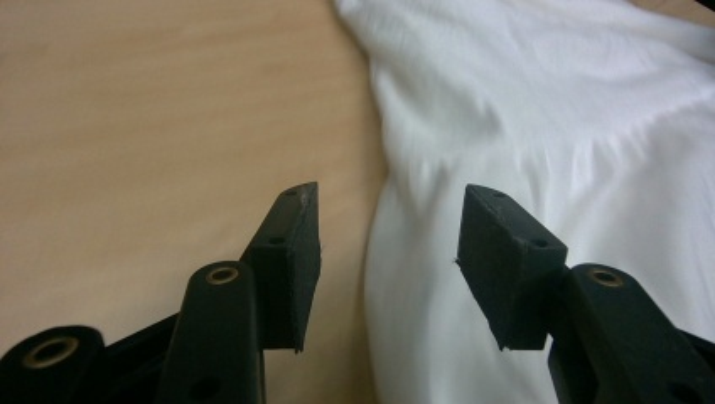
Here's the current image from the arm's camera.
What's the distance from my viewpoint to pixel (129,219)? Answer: Roughly 6.1 inches.
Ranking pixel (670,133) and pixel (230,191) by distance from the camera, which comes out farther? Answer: Pixel (670,133).
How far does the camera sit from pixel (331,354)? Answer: Roughly 5.6 inches.
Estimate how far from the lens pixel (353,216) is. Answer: Roughly 7.0 inches.
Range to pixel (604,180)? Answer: Roughly 8.4 inches.
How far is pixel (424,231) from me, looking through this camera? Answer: Roughly 7.0 inches.
